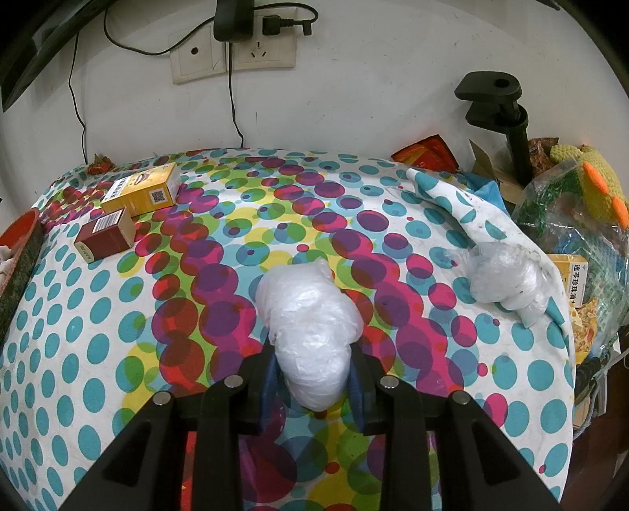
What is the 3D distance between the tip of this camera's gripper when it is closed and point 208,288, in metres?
0.08

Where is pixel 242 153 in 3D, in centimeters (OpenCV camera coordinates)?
(-9.1, -15.8, 28.8)

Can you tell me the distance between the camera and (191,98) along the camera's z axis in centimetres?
24.0

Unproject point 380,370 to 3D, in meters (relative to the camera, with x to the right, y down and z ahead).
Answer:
(0.027, 0.038, 0.085)

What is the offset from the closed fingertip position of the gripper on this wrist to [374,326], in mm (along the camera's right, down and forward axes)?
(36, -4, 7)

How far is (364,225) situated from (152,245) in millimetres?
184

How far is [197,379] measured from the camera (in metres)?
0.11

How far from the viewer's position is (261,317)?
4.63 inches

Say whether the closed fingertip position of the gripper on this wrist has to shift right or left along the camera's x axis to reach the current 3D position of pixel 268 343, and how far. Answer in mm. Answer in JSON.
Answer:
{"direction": "left", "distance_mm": 20}

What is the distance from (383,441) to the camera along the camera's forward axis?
0.09 m

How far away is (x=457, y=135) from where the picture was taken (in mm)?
241

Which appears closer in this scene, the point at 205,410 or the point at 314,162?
the point at 205,410

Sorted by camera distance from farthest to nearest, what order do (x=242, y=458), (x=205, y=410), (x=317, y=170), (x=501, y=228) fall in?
(x=317, y=170) → (x=501, y=228) → (x=242, y=458) → (x=205, y=410)

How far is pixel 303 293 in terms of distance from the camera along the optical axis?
102mm

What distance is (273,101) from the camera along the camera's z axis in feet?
0.81

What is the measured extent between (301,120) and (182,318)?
0.875 ft

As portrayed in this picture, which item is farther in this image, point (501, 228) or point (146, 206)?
point (146, 206)

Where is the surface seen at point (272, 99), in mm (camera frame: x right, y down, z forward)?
(-47, -216, 245)

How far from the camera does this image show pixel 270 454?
8.9 centimetres

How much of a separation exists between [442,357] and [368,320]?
0.05 metres

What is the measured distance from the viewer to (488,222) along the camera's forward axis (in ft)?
0.53

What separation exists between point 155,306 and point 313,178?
0.19m

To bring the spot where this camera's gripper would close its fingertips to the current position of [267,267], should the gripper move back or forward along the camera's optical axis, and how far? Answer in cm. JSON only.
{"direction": "forward", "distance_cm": 3.5}

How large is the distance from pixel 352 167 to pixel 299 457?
0.922 ft

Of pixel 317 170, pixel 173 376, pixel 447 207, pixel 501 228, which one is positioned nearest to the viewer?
pixel 173 376

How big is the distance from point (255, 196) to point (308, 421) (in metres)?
0.20

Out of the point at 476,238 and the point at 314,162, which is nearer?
the point at 476,238
